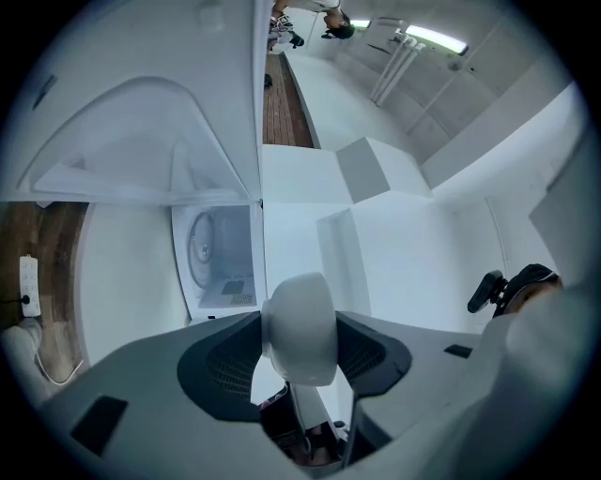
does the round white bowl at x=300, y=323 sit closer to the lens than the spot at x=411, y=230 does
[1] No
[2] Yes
2
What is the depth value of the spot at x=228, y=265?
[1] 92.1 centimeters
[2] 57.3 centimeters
2
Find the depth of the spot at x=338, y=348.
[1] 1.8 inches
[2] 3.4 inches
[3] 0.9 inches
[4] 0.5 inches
2
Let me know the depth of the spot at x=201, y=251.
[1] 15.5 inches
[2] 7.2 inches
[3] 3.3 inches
1
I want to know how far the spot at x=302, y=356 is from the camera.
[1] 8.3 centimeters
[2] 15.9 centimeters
1
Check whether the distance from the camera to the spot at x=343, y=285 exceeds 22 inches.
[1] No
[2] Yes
2
